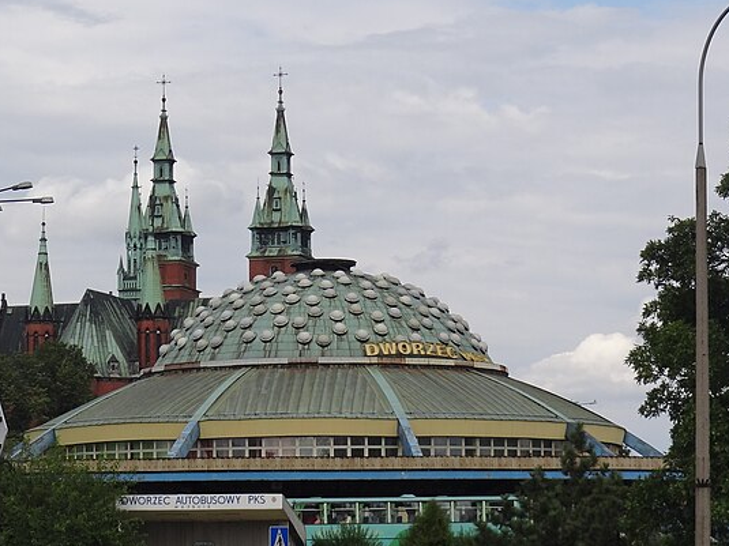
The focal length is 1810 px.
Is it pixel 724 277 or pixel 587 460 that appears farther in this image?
pixel 587 460

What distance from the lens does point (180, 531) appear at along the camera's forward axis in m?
57.9

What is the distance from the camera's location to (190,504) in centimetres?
5635

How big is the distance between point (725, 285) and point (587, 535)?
1042 cm

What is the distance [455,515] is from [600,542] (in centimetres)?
2954

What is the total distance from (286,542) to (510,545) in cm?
1774

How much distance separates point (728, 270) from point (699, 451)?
602 inches

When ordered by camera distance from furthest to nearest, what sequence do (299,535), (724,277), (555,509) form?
(299,535) > (555,509) > (724,277)

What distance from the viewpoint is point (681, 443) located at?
145 feet

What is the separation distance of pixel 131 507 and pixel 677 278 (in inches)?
799

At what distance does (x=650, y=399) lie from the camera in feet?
146

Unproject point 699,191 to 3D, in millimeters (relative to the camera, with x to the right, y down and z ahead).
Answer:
(5413, -1320, 29428)

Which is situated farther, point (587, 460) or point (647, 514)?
point (587, 460)

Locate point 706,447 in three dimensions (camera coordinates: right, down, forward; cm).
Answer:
(541, 276, 2881)

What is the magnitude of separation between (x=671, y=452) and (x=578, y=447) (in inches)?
483

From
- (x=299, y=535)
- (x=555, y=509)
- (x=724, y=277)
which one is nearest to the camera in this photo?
(x=724, y=277)

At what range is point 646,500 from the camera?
45.2m

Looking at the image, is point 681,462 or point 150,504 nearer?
point 681,462

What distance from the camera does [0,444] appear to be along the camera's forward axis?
28267 mm

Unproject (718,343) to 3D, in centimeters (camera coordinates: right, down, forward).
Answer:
(811, 162, 4171)

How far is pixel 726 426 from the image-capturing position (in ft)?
136

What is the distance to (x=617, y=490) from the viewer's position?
5169cm

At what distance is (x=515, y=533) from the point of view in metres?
51.9
